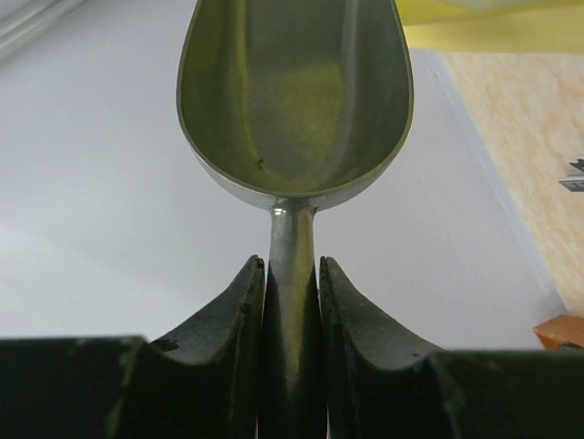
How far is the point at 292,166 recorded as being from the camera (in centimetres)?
16.8

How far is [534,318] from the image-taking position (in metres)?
0.598

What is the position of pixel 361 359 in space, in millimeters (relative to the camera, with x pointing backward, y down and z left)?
(-67, 23, -11)

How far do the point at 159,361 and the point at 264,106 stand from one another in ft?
0.481

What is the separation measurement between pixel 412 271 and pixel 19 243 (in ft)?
1.823

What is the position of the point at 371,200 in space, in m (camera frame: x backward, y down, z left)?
(-0.604, -0.029, -0.117)

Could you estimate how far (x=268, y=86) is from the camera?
175 millimetres

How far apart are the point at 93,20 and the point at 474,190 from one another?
0.596 meters

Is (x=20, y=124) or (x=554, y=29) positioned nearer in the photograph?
(x=554, y=29)

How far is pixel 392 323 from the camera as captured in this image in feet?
0.293

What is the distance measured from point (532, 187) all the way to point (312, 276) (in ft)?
1.478

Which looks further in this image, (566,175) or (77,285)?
(77,285)

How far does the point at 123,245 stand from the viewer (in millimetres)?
576

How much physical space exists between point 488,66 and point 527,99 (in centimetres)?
6.4

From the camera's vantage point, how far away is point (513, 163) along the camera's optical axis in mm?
494

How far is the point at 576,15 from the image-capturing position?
0.462ft

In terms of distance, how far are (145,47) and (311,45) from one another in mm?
505

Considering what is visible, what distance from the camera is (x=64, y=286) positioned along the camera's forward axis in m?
0.567

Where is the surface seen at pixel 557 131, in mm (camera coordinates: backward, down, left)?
(-375, -81, -246)

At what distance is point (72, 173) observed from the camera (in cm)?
55.8

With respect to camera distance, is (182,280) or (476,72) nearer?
(476,72)

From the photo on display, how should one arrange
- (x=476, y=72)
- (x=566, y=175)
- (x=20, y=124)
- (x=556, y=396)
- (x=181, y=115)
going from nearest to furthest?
(x=556, y=396) → (x=181, y=115) → (x=566, y=175) → (x=476, y=72) → (x=20, y=124)

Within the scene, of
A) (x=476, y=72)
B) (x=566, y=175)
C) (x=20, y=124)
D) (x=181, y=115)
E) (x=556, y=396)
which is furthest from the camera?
(x=20, y=124)
